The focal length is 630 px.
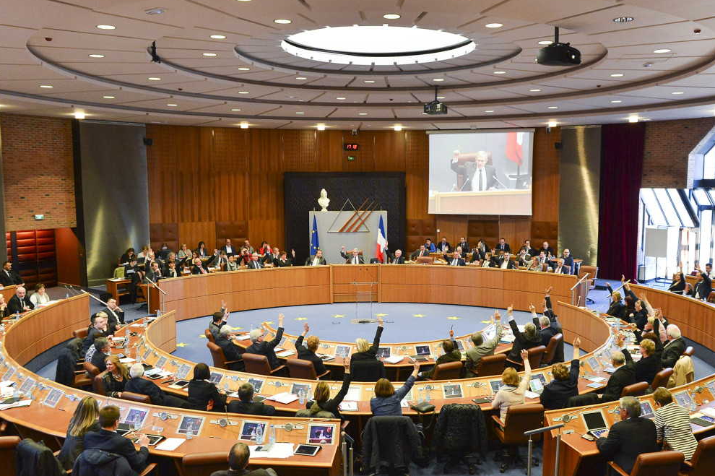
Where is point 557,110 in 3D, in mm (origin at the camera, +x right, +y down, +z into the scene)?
(4760, -3040, 14924)

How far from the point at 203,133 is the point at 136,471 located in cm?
1527

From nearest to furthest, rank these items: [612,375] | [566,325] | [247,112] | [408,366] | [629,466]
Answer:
[629,466]
[612,375]
[408,366]
[566,325]
[247,112]

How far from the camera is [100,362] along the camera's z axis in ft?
27.8

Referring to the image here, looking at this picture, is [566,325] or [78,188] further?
[78,188]

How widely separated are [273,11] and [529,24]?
9.62 ft

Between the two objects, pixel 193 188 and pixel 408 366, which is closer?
pixel 408 366

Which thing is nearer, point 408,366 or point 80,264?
point 408,366

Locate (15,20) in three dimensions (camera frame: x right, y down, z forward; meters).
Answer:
(-3.48, -2.22, 6.68)

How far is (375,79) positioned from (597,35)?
15.8ft

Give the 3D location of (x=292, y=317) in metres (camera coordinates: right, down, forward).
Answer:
(-1.51, 1.87, 14.85)

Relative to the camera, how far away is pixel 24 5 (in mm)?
6055

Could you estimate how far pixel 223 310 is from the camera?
34.5 feet

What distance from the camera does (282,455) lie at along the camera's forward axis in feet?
17.9

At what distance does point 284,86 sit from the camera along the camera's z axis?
12.2 meters

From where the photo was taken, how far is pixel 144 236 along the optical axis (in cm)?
1860

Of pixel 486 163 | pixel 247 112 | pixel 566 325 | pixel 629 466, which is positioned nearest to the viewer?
pixel 629 466

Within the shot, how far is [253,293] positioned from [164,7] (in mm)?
10007

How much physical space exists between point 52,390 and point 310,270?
31.3ft

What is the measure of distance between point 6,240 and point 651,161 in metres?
17.3

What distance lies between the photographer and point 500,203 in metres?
19.4

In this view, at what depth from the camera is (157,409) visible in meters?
6.31

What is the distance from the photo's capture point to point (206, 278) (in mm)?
15022
